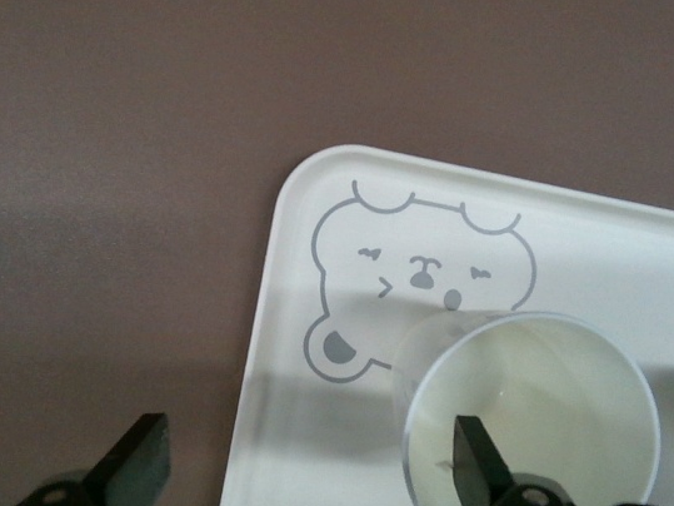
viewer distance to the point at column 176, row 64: 21.6 centimeters
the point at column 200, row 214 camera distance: 21.7 centimeters
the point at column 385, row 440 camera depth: 21.8 centimeters
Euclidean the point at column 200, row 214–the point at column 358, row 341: 9.0 centimeters
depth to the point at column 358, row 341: 21.7 centimeters
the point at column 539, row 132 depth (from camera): 22.3 centimeters
